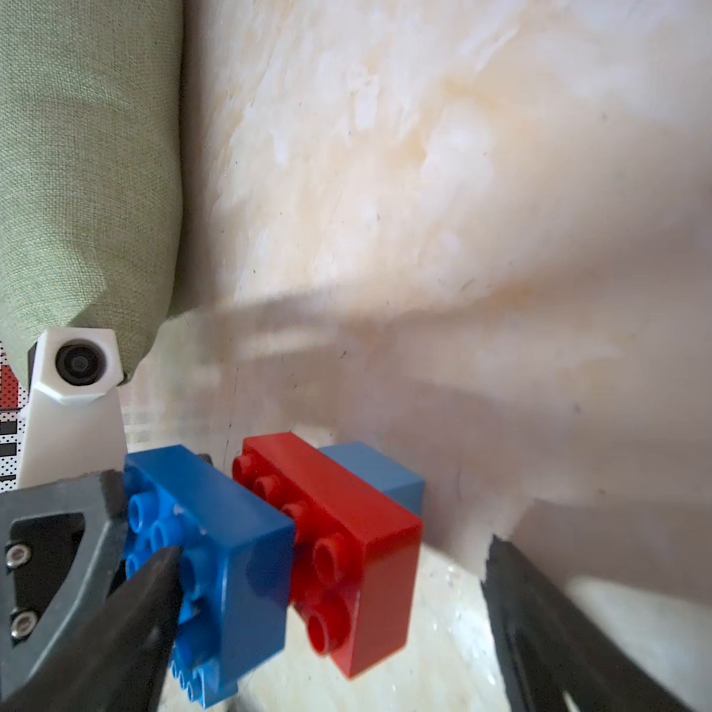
Can you see if the dark blue studded plastic brick at (212, 542) is left of the fingertips? Answer yes or no. -> Yes.
Work out how far the dark blue studded plastic brick at (212, 542) is from the camera's viewpoint. -> Roughly 8.3 cm.
My camera shows the dark blue studded plastic brick at (212, 542); should I move up or down in this frame to point straight at it? -> Up.
